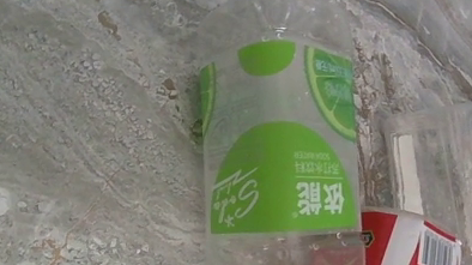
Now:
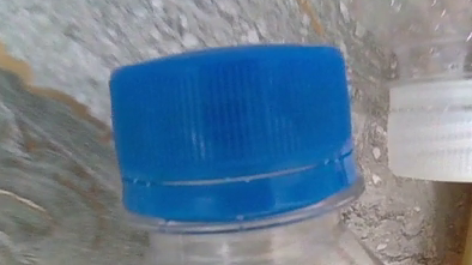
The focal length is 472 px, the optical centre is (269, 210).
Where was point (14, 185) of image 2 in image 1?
out of view
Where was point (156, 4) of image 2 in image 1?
out of view
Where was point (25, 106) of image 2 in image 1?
out of view
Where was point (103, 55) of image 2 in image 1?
out of view
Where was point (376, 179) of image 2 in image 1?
out of view
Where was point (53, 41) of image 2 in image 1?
out of view
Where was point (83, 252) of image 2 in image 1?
out of view
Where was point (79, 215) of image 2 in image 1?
out of view
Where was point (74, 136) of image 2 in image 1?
out of view
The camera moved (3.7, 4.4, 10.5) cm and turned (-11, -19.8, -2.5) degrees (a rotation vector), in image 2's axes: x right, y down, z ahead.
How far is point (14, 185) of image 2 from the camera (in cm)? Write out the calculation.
Same point in image 1: out of view, so can't triangulate
Estimated depth ~ 9.0 cm
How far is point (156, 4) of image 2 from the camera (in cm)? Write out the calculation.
Same point in image 1: out of view, so can't triangulate
Estimated depth ~ 9.5 cm
